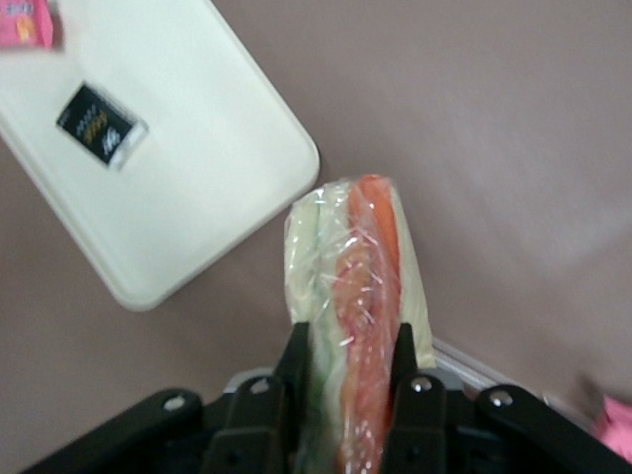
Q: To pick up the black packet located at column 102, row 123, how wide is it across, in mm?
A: 53 millimeters
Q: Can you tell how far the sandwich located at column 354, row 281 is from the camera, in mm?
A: 159 millimeters
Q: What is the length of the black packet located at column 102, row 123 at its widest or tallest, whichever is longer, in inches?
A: 2.9 inches
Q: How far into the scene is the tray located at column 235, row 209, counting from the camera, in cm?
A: 47.7 centimeters
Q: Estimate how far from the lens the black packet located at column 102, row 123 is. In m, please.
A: 0.462 meters
